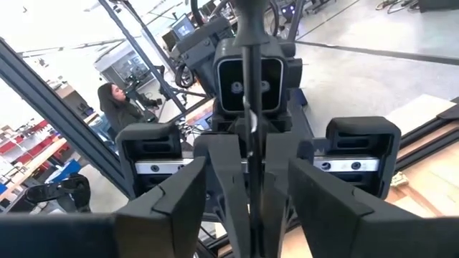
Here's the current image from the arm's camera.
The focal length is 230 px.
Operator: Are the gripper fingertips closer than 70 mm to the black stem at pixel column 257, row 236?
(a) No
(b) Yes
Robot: b
